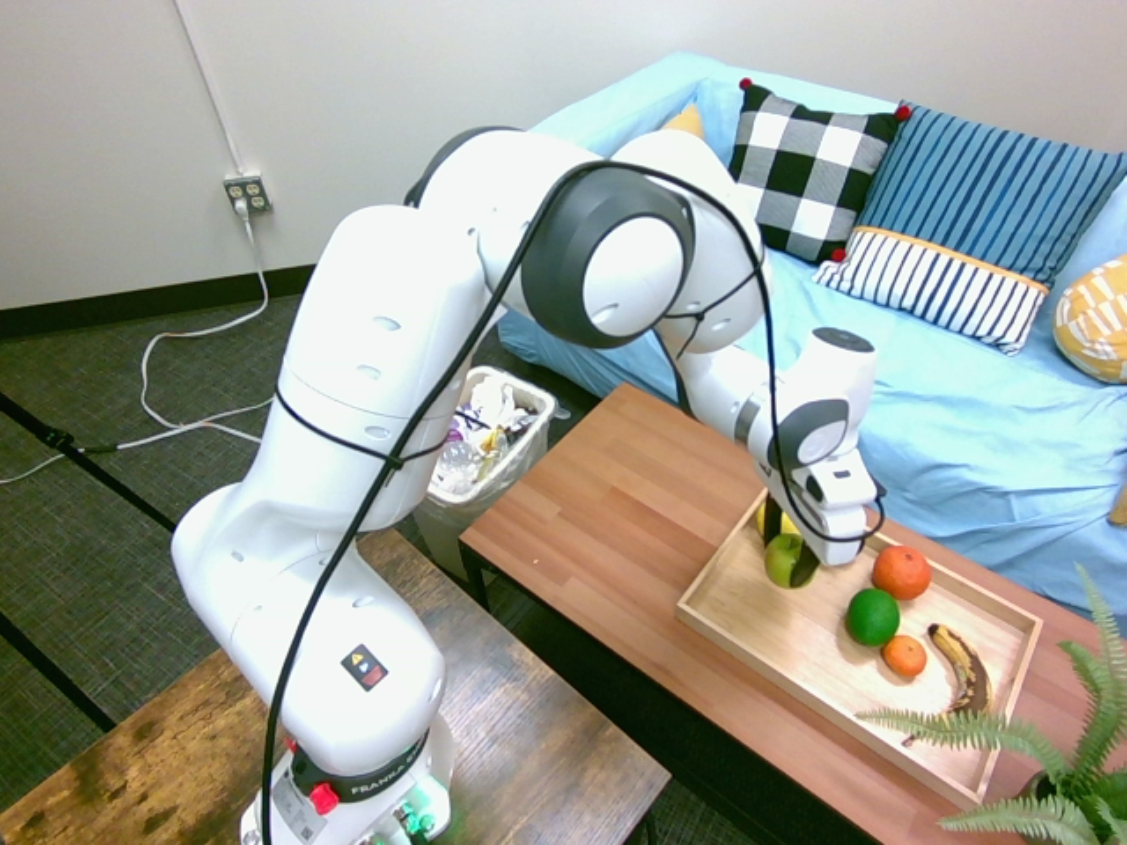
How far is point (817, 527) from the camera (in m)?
0.807
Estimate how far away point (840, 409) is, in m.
0.705
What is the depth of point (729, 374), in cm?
74.5
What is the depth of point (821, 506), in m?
0.769
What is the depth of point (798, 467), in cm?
71.7
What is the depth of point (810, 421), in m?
0.687
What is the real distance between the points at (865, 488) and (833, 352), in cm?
16.2
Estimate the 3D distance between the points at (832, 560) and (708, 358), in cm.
27.4
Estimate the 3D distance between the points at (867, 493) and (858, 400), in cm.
10.5
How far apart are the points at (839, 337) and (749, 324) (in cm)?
23.1
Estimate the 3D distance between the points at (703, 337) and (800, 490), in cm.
37.3
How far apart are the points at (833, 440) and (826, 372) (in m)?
0.072
